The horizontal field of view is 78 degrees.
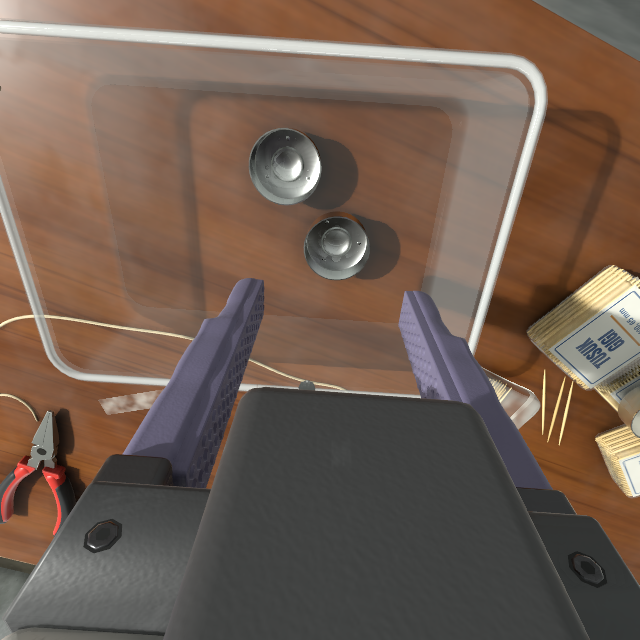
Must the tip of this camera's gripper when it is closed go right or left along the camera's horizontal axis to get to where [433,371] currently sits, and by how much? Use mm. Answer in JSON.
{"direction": "right", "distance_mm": 29}

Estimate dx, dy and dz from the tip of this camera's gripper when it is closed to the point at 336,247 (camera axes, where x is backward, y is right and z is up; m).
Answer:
(-0.071, 0.005, 0.037)

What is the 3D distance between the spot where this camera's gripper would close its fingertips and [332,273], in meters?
0.077

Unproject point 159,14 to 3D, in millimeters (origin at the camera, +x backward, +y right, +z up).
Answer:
(-191, -79, 149)

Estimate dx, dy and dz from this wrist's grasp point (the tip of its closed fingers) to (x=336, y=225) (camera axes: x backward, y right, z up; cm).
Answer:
(-6.5, 0.4, 4.9)

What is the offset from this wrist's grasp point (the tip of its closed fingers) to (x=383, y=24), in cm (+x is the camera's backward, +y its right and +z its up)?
(-2.2, 2.5, 13.7)

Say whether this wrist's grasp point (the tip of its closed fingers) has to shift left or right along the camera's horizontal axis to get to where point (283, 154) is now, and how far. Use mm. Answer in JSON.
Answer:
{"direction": "left", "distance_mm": 26}

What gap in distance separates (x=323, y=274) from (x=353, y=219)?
37mm

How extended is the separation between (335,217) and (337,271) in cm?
3.9

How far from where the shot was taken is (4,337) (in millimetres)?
283

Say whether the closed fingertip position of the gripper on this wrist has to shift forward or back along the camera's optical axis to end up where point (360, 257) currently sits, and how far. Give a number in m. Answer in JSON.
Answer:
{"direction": "forward", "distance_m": 0.074}

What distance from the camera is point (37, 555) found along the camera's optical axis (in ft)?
1.351

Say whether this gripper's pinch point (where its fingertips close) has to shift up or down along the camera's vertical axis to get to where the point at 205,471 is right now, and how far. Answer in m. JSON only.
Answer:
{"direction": "down", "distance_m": 0.043}

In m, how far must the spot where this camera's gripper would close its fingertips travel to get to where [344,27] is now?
0.138

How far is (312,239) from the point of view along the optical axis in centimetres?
23.8

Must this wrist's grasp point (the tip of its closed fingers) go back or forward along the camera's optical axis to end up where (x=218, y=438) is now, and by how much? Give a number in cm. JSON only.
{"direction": "back", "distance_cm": 7.0}

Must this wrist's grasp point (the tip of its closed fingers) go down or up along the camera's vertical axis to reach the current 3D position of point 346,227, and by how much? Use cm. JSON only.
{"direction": "up", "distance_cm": 4.8}

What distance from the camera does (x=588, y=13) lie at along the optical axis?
9.31 inches

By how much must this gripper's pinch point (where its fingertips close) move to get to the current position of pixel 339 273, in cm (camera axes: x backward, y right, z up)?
(-7.4, 0.7, 2.1)

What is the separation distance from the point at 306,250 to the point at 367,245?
0.036 m
